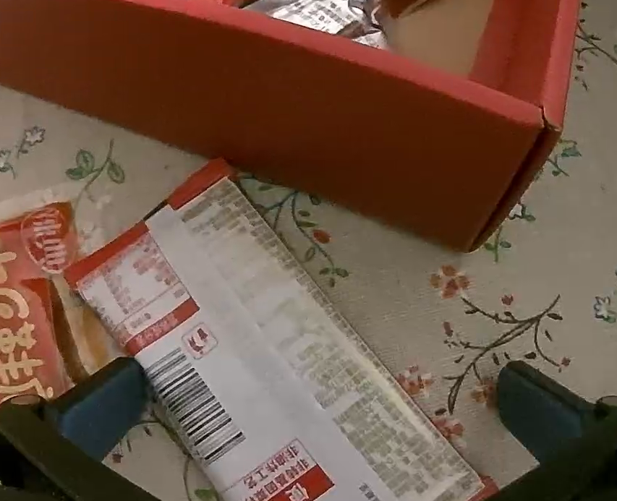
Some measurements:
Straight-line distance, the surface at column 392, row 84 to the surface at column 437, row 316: 3.1 inches.
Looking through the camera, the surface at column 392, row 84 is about 4.1 inches away.
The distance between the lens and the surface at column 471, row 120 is 4.1 inches.
